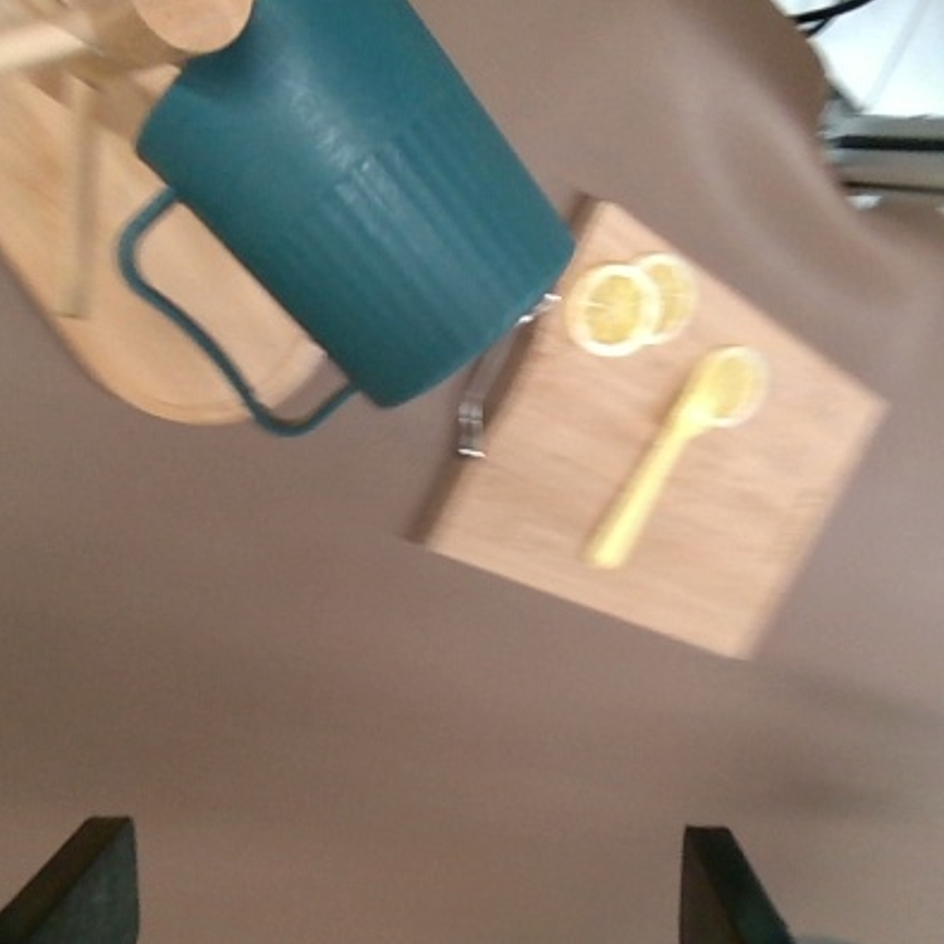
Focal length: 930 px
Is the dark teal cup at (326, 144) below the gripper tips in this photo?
No.
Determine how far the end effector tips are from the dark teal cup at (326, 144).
About 164 millimeters.
